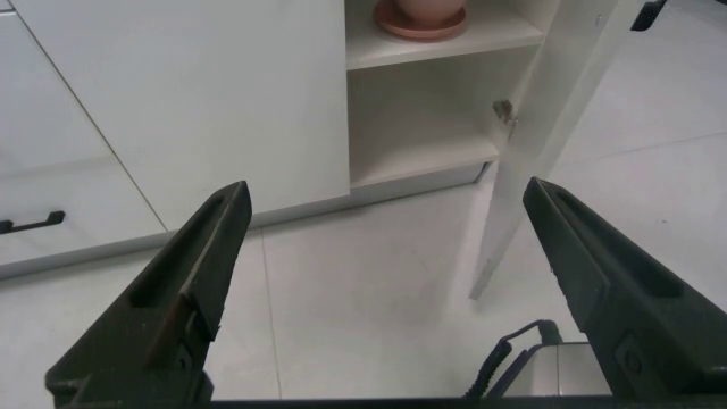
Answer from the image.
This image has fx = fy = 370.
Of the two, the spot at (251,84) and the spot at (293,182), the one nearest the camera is the spot at (251,84).
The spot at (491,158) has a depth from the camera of 887mm.
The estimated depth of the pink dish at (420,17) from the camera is 653mm.
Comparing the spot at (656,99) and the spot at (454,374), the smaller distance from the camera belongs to the spot at (454,374).
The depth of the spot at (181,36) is 481mm.
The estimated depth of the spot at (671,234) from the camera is 938mm.
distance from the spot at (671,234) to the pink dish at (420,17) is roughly 837mm
